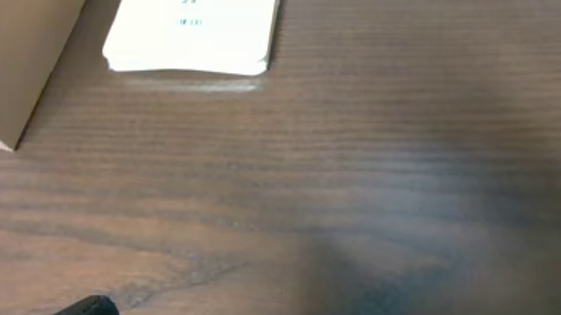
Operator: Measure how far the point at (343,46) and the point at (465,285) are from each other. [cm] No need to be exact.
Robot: About 13 cm.
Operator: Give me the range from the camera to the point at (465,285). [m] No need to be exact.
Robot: About 0.18 m from the camera.
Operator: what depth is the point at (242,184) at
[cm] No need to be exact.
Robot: Roughly 22 cm.
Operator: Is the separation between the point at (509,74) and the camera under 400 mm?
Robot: yes
